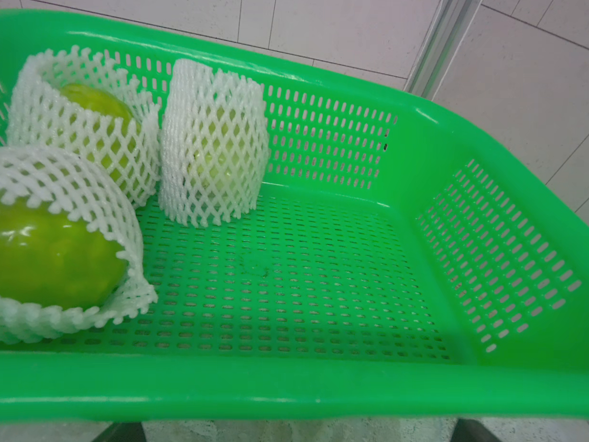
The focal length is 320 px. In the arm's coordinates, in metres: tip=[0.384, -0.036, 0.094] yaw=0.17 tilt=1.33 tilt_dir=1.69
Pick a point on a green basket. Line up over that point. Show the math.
Green basket: at (409, 286)
Where the gripper would land: (296, 433)
Gap right in the image ≈ 0.104 m
Gap up in the image ≈ 0.135 m
Image right, in the arm's axes = (cos(yaw), sin(yaw)) = (cos(0.17), sin(0.17)) = (0.986, 0.169)
Image up, in the arm's axes = (-sin(yaw), cos(yaw)) = (-0.169, 0.986)
Move = gap right · image right + gap up · image up = 0.104 · (0.986, 0.169) + 0.135 · (-0.169, 0.986) = (0.080, 0.151) m
Goal = tip + move = (0.384, -0.036) + (0.080, 0.151) = (0.464, 0.115) m
Distance to move = √(0.080² + 0.151²) = 0.171 m
Lined up before the move (within 0.02 m)? 0.171 ≥ 0.02, so no
